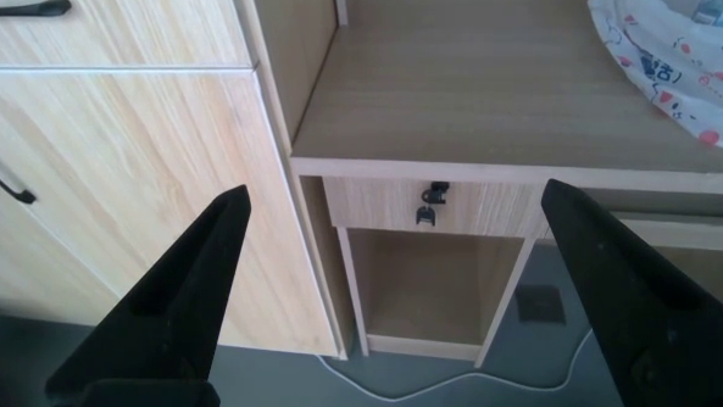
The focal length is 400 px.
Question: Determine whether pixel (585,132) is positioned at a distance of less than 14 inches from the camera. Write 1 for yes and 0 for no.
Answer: 0

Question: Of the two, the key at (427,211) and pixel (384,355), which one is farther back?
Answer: Pixel (384,355), by depth.

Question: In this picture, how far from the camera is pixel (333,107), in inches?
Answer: About 20 inches.

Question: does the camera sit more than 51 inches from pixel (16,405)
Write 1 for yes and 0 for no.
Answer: 0

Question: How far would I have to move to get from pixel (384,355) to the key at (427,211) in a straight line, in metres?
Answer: Just about 0.58 metres.

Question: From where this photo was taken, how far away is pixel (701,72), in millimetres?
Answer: Maybe 412 millimetres.

